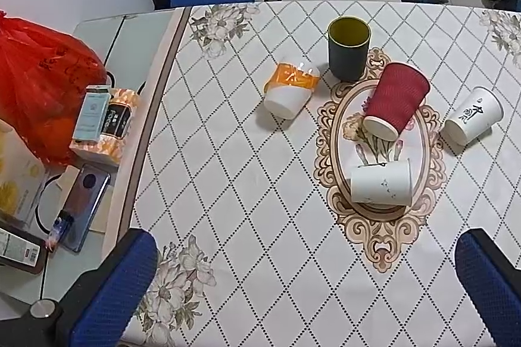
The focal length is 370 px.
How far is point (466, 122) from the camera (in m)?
0.540
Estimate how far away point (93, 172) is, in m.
0.577
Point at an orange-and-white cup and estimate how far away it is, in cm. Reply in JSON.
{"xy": [291, 87], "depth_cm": 57.8}
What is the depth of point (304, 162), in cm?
58.2
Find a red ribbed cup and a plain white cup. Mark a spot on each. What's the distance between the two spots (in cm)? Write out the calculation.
Red ribbed cup: pixel (395, 99), depth ≈ 55.3 cm
Plain white cup: pixel (380, 183), depth ≈ 49.4 cm
Difference in the image plane ≈ 12.4 cm
Depth difference = 55.3 − 49.4 = 5.9 cm
Straight-line distance = √(difference in the image plane² + depth difference²) = √(12.4² + 5.9²) = 13.7 cm
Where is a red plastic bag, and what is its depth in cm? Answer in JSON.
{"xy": [28, 77], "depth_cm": 50.5}
